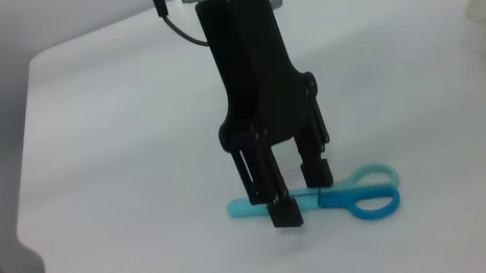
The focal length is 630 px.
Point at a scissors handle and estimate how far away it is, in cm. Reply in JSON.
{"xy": [345, 199], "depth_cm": 42.7}
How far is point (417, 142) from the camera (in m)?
0.462
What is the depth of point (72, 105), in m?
0.671
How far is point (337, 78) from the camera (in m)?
0.568
